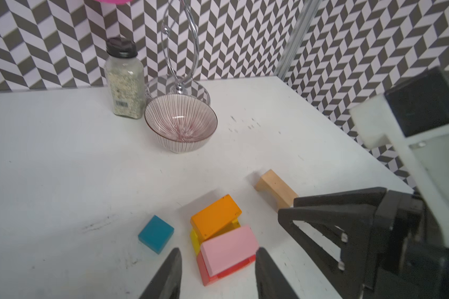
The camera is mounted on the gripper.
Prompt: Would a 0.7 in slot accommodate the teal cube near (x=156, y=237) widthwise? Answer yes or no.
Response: No.

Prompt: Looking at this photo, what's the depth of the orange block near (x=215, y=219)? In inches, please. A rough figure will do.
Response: About 8 in from the camera.

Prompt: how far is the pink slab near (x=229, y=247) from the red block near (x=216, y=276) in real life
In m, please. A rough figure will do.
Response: I'd say 0.03 m.

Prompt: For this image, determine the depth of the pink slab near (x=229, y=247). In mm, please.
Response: About 190 mm.

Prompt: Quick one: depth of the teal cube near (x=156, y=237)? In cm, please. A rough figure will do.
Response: 21 cm, roughly.

